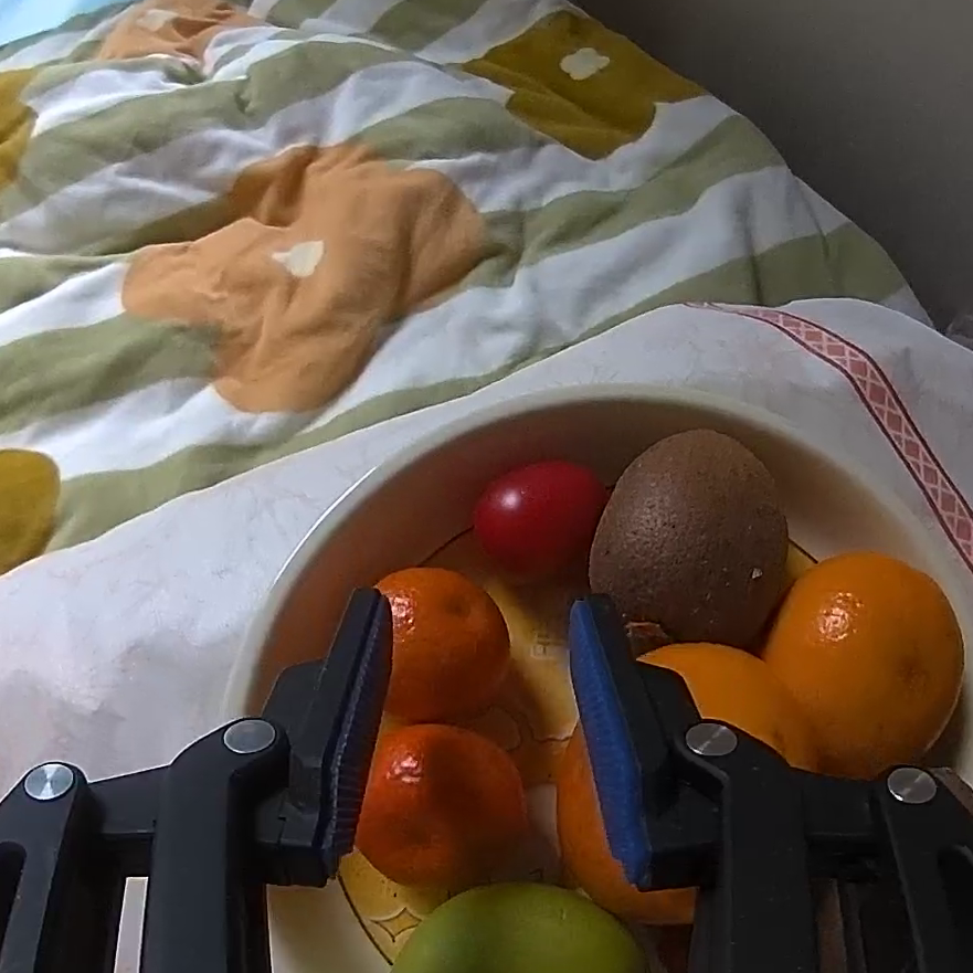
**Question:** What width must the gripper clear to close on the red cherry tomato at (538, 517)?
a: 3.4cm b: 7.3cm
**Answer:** a

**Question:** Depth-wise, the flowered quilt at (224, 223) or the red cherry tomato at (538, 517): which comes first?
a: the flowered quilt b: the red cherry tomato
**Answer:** b

